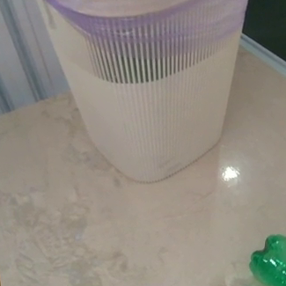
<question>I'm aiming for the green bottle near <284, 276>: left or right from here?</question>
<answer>right</answer>
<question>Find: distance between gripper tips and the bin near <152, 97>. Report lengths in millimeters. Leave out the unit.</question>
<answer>316</answer>
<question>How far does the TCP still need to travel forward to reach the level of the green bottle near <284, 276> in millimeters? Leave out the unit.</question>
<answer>203</answer>
